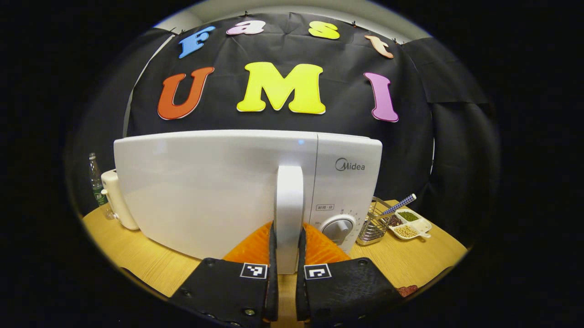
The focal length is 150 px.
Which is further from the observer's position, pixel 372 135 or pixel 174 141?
pixel 372 135

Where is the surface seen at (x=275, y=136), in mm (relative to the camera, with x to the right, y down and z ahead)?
(-13, -26, 112)

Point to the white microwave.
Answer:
[205,191]

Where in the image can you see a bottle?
[96, 182]

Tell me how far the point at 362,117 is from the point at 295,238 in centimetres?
56.6

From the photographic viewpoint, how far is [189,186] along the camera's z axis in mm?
115

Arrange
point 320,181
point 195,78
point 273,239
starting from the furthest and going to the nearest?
point 195,78, point 320,181, point 273,239

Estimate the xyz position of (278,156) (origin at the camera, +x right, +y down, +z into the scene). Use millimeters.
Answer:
(-11, -8, 115)

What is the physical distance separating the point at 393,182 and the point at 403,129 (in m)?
0.30

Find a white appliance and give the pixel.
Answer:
[119,200]

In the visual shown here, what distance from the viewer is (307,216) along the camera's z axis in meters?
0.13

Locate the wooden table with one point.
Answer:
(137, 259)

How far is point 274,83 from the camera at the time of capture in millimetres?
477

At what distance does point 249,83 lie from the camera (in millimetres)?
465

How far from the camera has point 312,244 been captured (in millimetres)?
91

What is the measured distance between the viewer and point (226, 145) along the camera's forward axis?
4.35 inches

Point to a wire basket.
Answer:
(372, 225)

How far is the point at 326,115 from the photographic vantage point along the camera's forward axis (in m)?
0.50

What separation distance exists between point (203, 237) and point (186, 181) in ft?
0.26

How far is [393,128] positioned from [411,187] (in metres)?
0.38

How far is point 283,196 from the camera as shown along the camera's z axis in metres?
0.10
